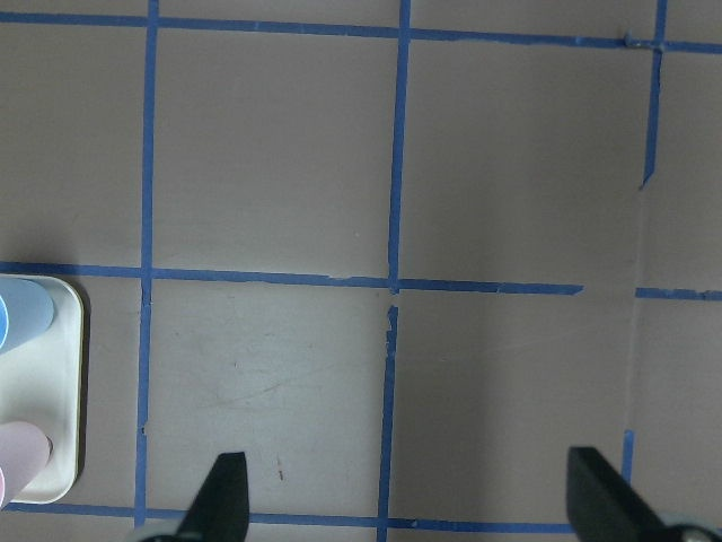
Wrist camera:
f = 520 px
- Let me know the depth of the spot at [292, 314]. Answer in metres. Format: JSON
- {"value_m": 0.511}
- For this image, determine the depth of the spot at [518, 51]. Answer in metres. Format: JSON
- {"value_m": 0.500}
- Distance of the spot at [600, 386] from camera < 0.3 meters? Format: JSON
- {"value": false}
- Guess how far the spot at [652, 38] is from the lens. Answer in metres. Format: JSON
- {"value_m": 0.501}
- How far from the camera would you say the spot at [261, 272] is (metres)? Format: JSON
- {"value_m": 0.509}
- How much distance separates the camera from the spot at [441, 453] (metres)? Format: JSON
- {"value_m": 0.518}
